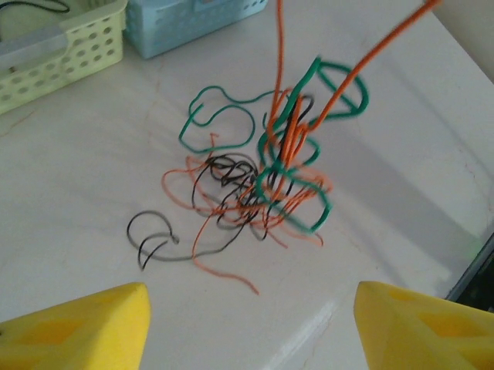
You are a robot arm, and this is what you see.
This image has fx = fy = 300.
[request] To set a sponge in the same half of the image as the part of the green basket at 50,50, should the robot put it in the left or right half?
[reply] left
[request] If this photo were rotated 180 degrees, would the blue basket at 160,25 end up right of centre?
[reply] yes
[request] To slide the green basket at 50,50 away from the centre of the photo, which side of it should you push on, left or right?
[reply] right
